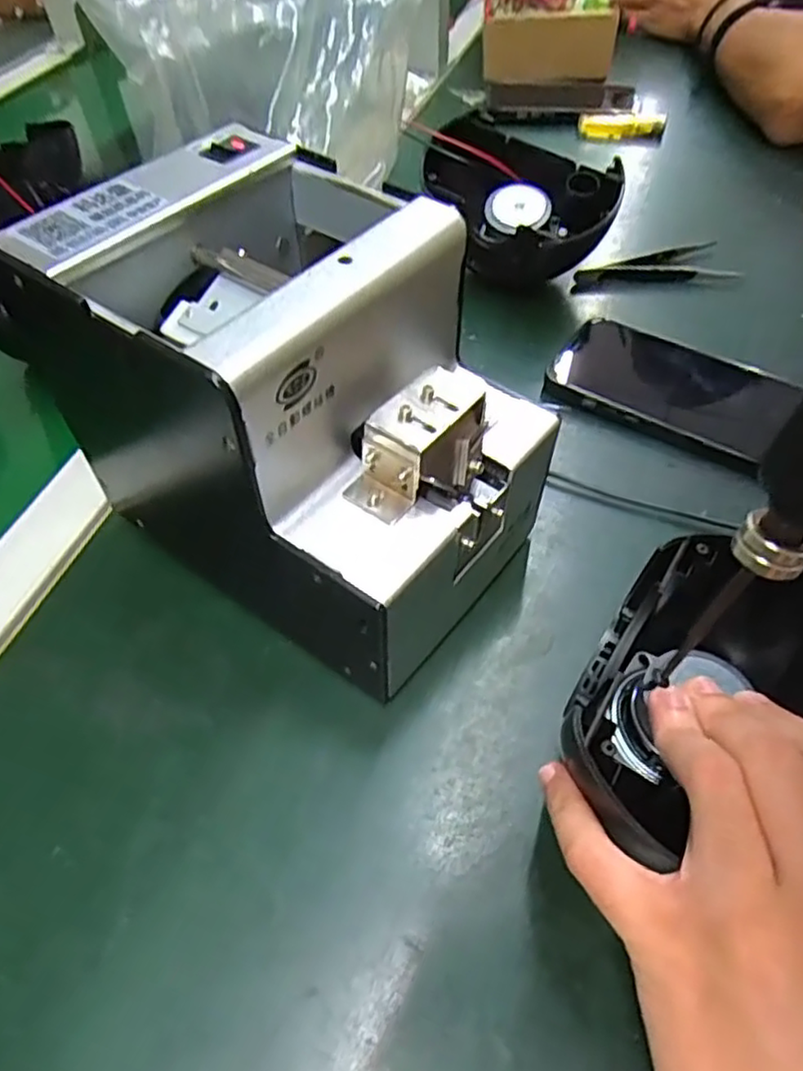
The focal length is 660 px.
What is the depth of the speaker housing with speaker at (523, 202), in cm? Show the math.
Edges: (423, 157), (615, 219)
True size ≈ 13.7 cm
Size in pixels = √((615 − 423)² + (219 − 157)²) = 202 px
Distance = focal length × true size ÷ size in pixels = 660 × 13.7 ÷ 202 = 44.8 cm
